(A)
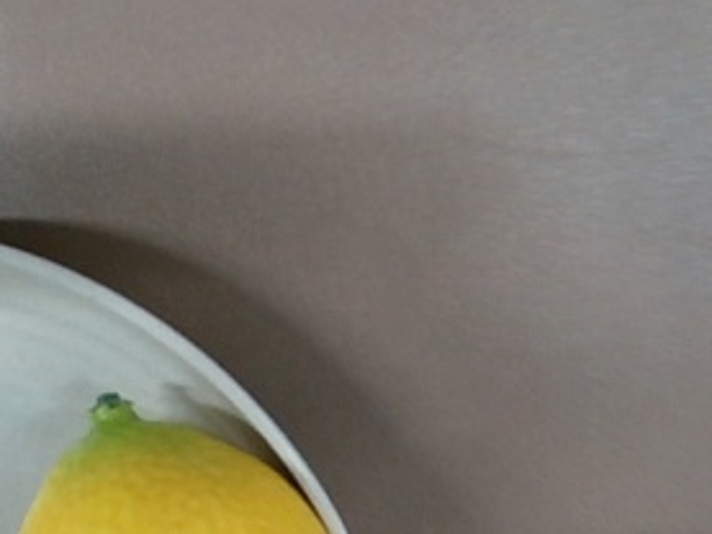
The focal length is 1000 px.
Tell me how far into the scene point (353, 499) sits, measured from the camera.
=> approximately 20.5 centimetres
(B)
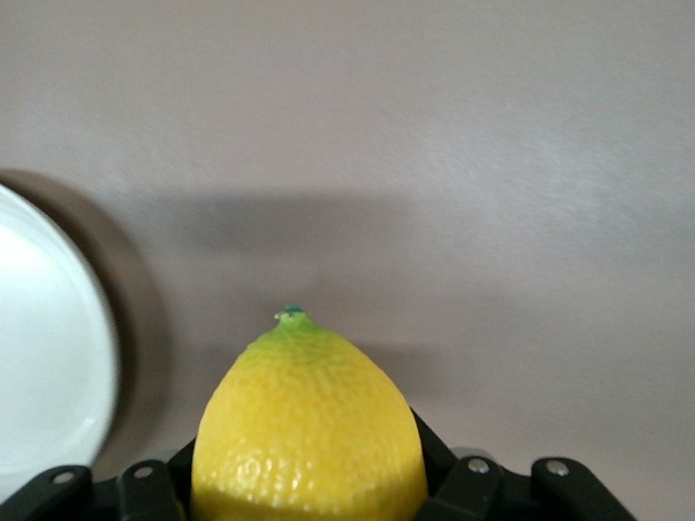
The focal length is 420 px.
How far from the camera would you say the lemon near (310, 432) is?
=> approximately 10.3 centimetres
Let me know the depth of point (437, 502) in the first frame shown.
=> approximately 20.4 centimetres
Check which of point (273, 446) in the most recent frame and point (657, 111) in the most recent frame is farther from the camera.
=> point (657, 111) in the most recent frame
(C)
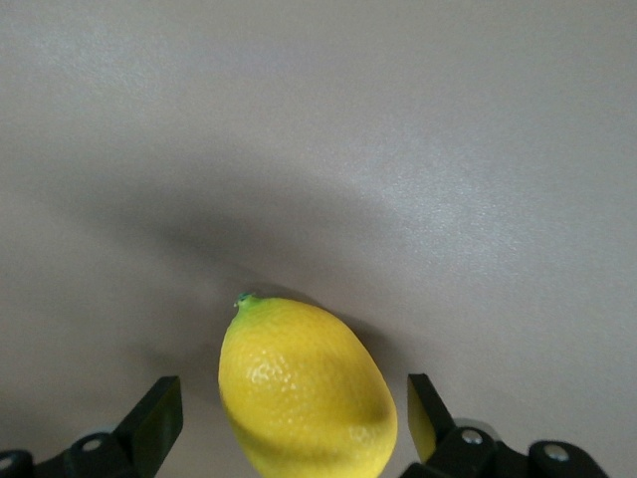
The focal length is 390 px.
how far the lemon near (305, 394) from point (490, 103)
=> approximately 15.0 centimetres
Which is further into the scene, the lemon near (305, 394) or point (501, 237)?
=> point (501, 237)
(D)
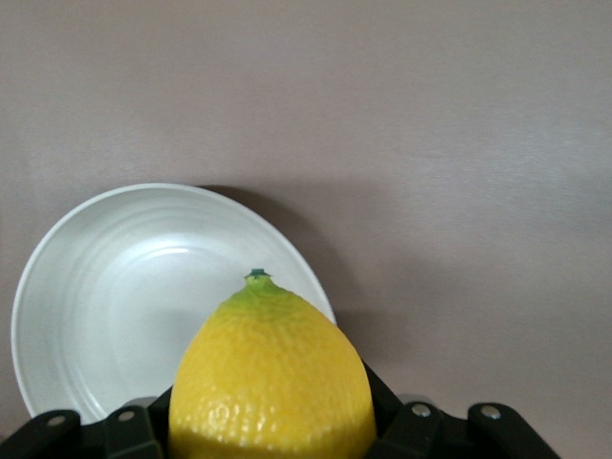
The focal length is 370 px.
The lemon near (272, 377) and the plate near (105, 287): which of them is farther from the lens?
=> the plate
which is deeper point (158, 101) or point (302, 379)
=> point (158, 101)
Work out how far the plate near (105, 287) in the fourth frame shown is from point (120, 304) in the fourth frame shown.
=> approximately 1.5 centimetres
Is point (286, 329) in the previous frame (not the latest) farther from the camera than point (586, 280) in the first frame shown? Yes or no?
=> no
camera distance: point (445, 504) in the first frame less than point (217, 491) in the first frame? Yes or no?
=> no
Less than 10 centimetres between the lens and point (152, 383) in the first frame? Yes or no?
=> no
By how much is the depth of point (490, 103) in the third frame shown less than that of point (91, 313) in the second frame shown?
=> 4.5 centimetres
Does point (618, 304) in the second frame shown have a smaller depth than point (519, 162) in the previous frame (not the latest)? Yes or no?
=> no
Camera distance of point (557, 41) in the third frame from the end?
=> approximately 19.3 centimetres
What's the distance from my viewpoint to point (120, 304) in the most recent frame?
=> approximately 23.9 centimetres
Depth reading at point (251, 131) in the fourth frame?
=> approximately 22.0 centimetres
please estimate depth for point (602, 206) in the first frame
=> approximately 19.8 centimetres
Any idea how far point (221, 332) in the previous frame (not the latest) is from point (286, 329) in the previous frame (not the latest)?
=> approximately 5.8 centimetres
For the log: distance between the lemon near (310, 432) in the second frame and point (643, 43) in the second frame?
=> approximately 22.0 centimetres
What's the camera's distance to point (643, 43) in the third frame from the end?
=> approximately 19.0 centimetres
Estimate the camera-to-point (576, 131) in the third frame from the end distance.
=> approximately 19.8 centimetres
